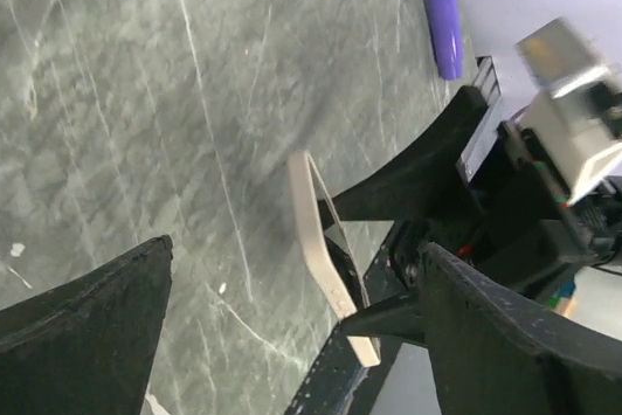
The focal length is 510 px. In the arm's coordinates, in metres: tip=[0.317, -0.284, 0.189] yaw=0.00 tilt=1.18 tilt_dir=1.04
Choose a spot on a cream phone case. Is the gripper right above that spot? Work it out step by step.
Cream phone case: at (320, 260)
Going straight down, the gripper lands at: (38, 228)
Gap right in the picture ≈ 0.070 m
Gap up in the picture ≈ -0.011 m
Picture right, in the arm's axes = (cos(yaw), sin(yaw)) = (cos(0.00), sin(0.00)) = (1.000, 0.000)
Picture up, in the arm's axes = (-sin(yaw), cos(yaw)) = (0.000, 1.000)
Move = gap right × picture right + gap up × picture up = 0.070 × (1.000, 0.000) + (-0.011) × (0.000, 1.000) = (0.070, -0.011) m
Target = tip + move = (0.317, -0.284) + (0.070, -0.011) = (0.387, -0.295) m
Distance to move = √(0.070² + (-0.011)²) = 0.071 m
Lined up (within 0.02 m)? 0.071 ≥ 0.02, so no
